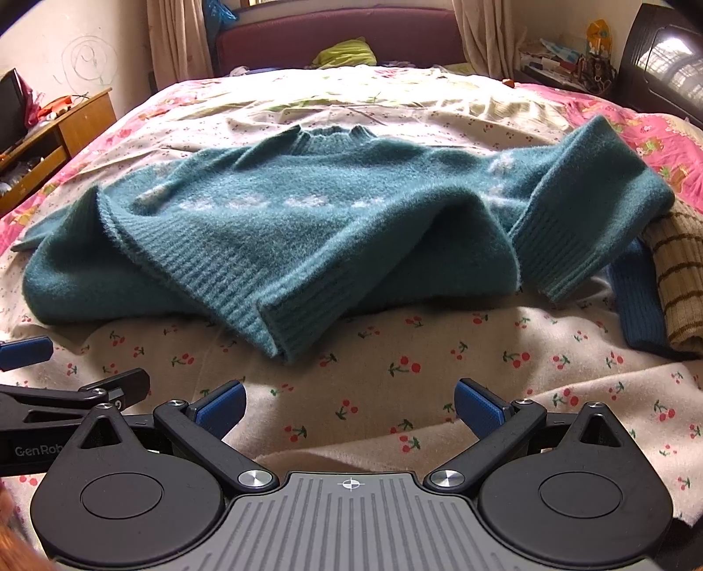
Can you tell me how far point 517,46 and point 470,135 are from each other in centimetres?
158.5

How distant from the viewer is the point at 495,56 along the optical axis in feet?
4.306

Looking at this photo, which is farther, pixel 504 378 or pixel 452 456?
pixel 504 378

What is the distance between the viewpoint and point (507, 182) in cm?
29.9

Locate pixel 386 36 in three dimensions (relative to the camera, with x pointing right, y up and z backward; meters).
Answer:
(0.208, 1.640, -1.503)

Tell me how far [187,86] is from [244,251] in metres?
1.320

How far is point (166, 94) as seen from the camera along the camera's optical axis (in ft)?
3.146

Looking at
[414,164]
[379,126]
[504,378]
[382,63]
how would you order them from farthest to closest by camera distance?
[382,63]
[379,126]
[414,164]
[504,378]

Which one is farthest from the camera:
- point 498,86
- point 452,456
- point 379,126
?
point 498,86

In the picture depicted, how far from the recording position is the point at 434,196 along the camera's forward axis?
0.648 feet

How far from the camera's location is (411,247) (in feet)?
0.665

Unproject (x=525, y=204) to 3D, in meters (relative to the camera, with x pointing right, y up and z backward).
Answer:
(0.159, 0.092, -0.262)

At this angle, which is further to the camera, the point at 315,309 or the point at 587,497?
the point at 315,309

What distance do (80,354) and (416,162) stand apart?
405 mm

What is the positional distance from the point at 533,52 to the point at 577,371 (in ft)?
6.648

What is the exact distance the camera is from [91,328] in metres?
0.223

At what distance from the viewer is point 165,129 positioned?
53.4 cm

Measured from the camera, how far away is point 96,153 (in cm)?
64.1

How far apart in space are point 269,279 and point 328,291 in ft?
0.207

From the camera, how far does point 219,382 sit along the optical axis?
0.647 ft

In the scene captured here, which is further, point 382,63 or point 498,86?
point 382,63

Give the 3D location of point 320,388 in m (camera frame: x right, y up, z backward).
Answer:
(-0.018, -0.048, -0.182)

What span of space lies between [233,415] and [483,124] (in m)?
0.548
